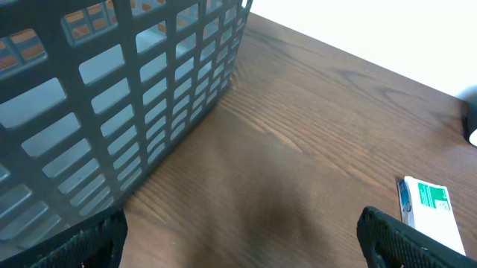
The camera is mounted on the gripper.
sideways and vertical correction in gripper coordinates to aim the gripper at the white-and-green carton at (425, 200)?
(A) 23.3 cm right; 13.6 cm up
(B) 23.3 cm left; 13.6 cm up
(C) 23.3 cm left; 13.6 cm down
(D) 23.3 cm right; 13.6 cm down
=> D
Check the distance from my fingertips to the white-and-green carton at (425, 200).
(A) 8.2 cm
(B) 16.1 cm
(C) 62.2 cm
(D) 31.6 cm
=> D
